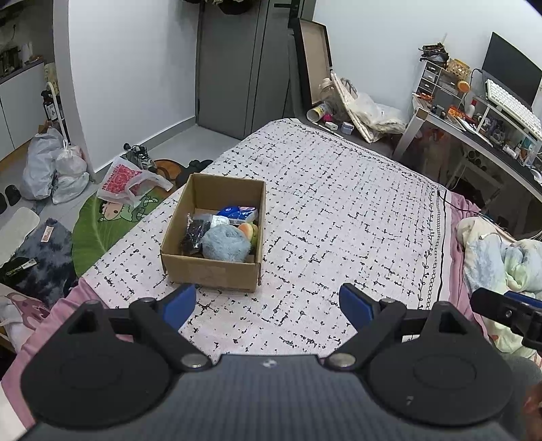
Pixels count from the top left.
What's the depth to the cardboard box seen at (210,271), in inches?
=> 14.4 inches.
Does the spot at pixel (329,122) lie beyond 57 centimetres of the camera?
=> Yes.
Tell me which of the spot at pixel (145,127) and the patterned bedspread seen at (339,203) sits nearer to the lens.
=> The patterned bedspread seen at (339,203).
